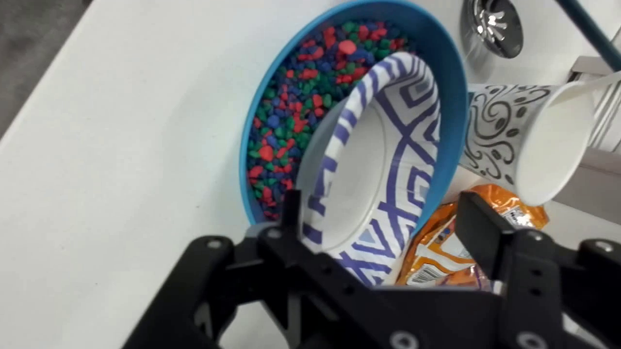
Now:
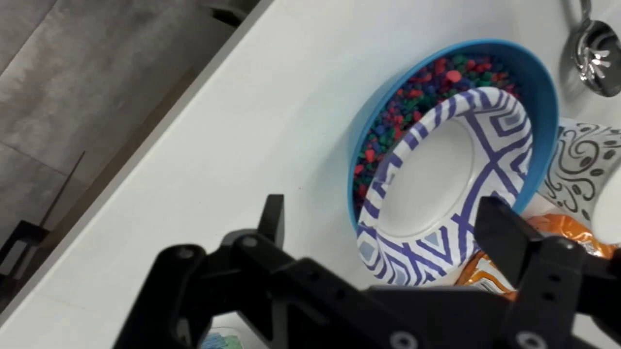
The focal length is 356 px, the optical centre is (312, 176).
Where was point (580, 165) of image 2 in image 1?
[495, 128]
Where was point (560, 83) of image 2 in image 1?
[463, 48]
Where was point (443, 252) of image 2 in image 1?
[382, 247]
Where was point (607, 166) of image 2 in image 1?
[521, 124]
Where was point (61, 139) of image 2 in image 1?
out of view
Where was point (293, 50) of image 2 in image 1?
[149, 37]
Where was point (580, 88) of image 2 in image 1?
[484, 54]
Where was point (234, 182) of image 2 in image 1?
[106, 215]
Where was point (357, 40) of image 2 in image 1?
[231, 19]
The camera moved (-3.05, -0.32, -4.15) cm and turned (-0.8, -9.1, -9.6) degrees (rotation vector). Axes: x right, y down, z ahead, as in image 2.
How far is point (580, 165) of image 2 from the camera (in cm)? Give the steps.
In image 1: (495, 128)
Lens distortion: small
Corrected for the turn = (495, 128) rotated by (0.8, 9.1, 9.6) degrees = (580, 157)
Parallax in y = 157 - 165 = -8 px, too small to triangulate
Depth ~ 26.4 cm
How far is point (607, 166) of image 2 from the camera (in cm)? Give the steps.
In image 1: (521, 124)
Lens distortion: small
Corrected for the turn = (521, 124) rotated by (0.8, 9.1, 9.6) degrees = (613, 157)
Parallax in y = 157 - 166 = -9 px, too small to triangulate
Depth ~ 24.4 cm
